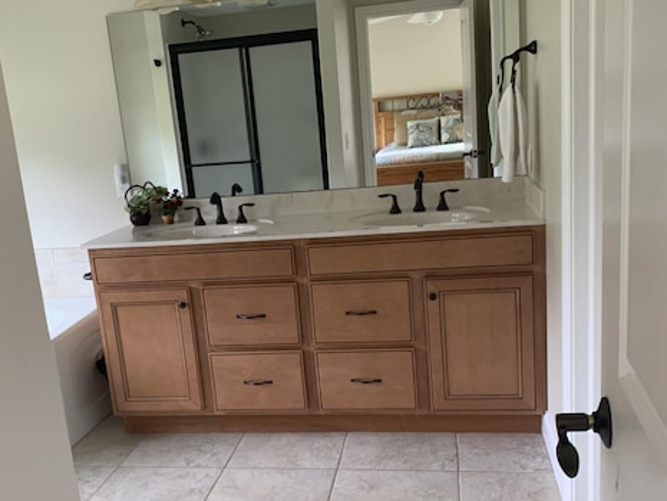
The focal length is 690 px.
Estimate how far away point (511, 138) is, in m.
2.607
